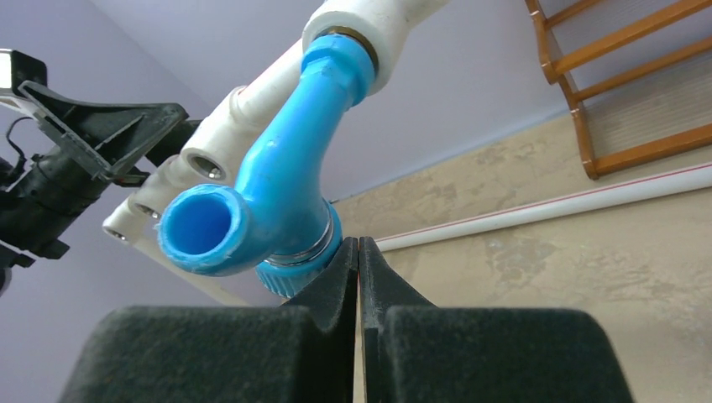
Pixel [440, 120] or pixel [370, 269], farther from camera?
Answer: pixel [440, 120]
What depth does the camera see pixel [106, 294] at? Measure in inches.
Answer: 25.4 inches
Is it pixel [118, 38] or pixel [237, 381] that's closer to the camera?
Answer: pixel [237, 381]
Check whether the distance from the camera to pixel [664, 227] is below 9 inches.
Answer: no
Say the depth of pixel [48, 210]. Measure in inches.
Answer: 13.4 inches
